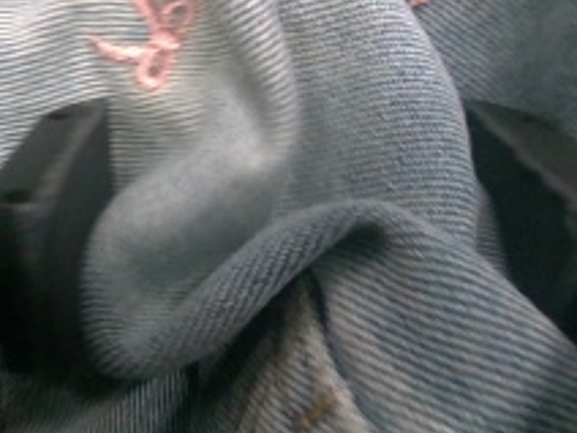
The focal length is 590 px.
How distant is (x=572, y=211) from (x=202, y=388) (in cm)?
6.1

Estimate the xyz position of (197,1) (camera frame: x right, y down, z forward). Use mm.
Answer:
(-16, -38, 102)

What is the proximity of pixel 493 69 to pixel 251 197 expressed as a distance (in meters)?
0.049

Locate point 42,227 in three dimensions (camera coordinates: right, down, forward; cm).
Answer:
(-3.2, 0.1, 7.4)

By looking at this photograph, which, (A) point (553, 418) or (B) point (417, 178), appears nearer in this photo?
(A) point (553, 418)

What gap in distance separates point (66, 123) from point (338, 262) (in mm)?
51

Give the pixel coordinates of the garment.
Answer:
[308,284]

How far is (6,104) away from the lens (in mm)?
104

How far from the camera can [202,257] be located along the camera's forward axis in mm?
97

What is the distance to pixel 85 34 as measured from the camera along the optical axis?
0.105 meters

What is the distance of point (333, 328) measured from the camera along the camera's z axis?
0.082 m

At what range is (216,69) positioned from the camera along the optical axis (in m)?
0.103

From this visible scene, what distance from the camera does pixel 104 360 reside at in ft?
0.279

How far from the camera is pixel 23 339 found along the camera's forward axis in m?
0.078

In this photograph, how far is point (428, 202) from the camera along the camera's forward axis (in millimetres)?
94

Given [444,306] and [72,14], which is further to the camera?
[72,14]

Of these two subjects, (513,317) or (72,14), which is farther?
(72,14)

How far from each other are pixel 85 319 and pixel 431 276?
5.0 cm
